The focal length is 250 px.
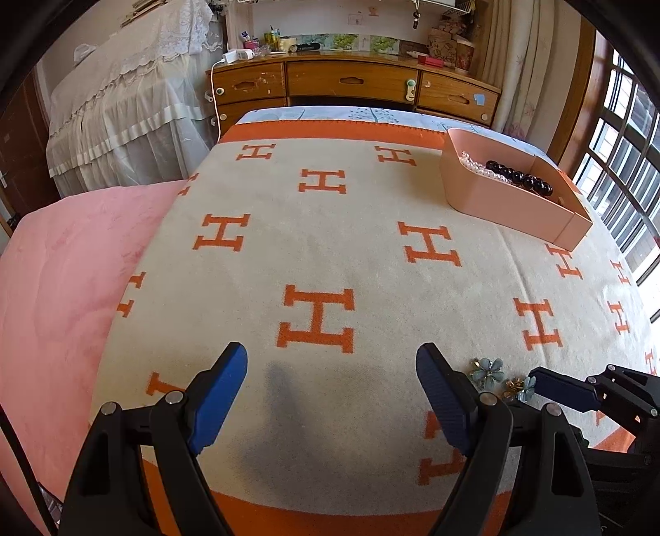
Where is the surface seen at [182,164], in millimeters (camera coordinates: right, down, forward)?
(-683, -539, 956)

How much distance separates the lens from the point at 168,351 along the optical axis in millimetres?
142

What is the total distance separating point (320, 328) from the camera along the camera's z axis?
6.06 inches

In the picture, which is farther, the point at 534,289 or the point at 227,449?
the point at 534,289

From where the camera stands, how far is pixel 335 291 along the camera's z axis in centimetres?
16.9

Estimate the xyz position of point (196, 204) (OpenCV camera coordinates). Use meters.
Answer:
(-0.136, -0.078, 0.229)

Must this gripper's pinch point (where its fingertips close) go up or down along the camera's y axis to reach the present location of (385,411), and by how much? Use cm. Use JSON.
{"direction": "down", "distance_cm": 3.8}

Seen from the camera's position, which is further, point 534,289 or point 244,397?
point 534,289

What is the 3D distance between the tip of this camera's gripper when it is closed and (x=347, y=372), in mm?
23

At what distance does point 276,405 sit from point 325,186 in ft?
0.648

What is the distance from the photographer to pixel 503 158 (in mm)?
254

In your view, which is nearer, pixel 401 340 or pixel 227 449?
pixel 227 449

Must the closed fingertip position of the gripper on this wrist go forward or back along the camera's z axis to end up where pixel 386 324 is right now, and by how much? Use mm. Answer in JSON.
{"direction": "forward", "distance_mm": 24}

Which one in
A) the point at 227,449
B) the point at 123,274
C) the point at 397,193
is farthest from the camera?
the point at 123,274

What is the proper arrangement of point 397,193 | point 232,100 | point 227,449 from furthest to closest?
point 232,100, point 397,193, point 227,449

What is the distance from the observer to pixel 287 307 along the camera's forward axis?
0.163 metres

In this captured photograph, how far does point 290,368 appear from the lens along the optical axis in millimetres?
140

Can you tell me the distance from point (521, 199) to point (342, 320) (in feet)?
0.665

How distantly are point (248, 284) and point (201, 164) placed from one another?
8.58 inches

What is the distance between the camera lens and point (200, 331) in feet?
0.498

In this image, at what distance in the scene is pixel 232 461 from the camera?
0.106m

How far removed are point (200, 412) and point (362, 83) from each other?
1037 millimetres

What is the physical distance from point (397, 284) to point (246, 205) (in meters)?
0.153

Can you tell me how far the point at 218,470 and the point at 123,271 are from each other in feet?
1.346

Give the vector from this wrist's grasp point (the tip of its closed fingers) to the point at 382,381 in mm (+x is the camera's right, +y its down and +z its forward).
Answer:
(31, 23, 4)

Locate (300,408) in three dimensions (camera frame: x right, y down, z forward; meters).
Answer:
(-0.015, 0.071, 0.126)

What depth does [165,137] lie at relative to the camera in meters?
0.838
